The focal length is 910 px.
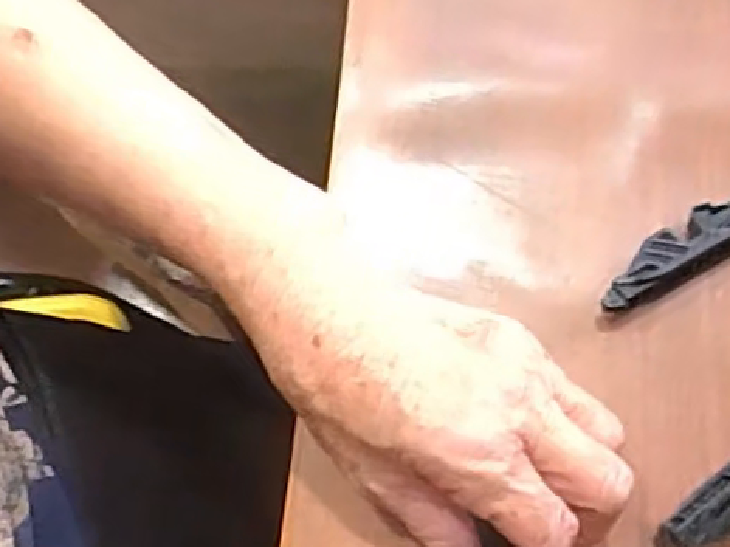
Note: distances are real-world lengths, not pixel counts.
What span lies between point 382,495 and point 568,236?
0.132 metres

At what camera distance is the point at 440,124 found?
1.250 ft

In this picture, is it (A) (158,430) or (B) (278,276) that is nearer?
(B) (278,276)

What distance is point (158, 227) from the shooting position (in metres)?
0.305

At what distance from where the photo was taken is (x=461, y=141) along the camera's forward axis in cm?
37.9

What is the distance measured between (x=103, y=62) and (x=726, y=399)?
25.4 centimetres

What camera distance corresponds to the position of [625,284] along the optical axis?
0.338 metres

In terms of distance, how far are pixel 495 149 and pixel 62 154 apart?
0.167m

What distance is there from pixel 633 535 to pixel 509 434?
0.085m

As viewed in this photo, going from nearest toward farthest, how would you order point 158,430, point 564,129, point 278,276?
point 278,276 → point 564,129 → point 158,430

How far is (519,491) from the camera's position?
0.274 meters

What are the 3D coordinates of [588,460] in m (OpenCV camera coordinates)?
(0.071, 0.059, 0.281)

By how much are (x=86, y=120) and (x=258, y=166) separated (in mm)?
57

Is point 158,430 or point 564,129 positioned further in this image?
point 158,430

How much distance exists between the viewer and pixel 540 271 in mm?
358

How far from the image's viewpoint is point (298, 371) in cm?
29.4

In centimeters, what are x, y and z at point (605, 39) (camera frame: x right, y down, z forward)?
(10.2, -9.9, 39.2)

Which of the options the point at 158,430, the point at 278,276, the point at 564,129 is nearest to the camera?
the point at 278,276

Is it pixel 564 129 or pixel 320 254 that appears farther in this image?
pixel 564 129

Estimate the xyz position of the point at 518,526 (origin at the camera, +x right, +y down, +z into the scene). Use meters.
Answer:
(0.048, 0.078, 0.276)

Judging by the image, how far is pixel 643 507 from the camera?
328 millimetres

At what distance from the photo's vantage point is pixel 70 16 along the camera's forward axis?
12.72 inches

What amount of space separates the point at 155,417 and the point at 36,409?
5.3cm
